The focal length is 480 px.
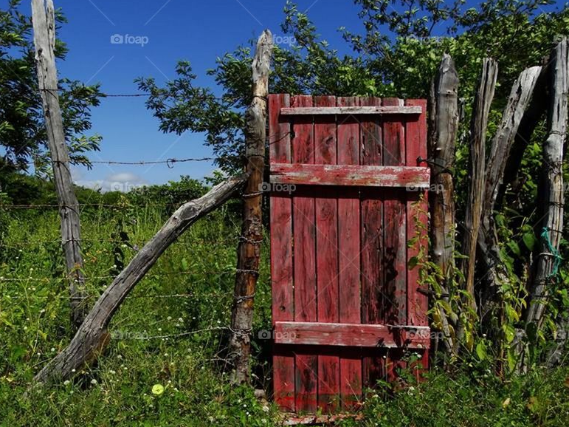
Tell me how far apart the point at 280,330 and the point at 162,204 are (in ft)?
17.0

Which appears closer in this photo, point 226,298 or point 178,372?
point 178,372

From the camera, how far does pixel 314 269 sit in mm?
3541

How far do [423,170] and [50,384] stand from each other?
3064mm

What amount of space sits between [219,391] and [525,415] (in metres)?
2.02

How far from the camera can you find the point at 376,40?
920 cm

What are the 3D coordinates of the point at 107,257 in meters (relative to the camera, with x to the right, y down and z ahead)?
(-2.15, 0.53, 5.69)

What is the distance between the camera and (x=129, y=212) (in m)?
7.28

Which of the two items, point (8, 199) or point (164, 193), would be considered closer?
point (8, 199)

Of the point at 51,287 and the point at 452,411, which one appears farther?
the point at 51,287

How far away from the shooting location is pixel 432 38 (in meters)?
8.06

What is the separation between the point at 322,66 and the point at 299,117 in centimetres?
613

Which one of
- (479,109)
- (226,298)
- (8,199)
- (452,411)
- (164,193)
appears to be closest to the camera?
(452,411)

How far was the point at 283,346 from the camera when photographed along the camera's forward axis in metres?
3.58

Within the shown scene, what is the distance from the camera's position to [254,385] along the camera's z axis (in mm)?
3746

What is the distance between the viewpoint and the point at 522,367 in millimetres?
3553

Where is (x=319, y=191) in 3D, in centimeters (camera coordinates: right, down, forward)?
(25, -16, 352)

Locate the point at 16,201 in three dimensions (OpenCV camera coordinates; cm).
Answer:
(-385, -18, 671)

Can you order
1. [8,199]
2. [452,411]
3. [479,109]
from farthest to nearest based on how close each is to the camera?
1. [8,199]
2. [479,109]
3. [452,411]

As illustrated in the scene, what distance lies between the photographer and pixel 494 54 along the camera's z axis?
849 centimetres

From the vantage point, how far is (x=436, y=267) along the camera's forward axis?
3.34 m

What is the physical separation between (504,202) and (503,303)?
0.99 metres

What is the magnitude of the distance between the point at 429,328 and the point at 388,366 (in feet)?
1.33
